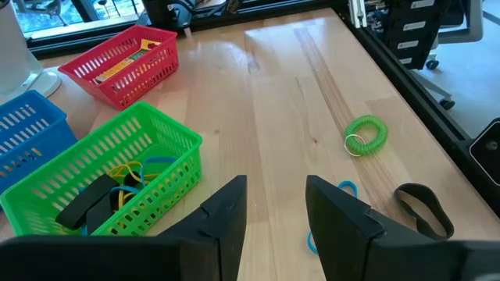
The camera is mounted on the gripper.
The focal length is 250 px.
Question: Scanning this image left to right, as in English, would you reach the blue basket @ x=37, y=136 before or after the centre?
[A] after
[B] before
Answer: [B]

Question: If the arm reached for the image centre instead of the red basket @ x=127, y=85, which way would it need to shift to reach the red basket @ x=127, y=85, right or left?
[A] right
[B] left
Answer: [B]

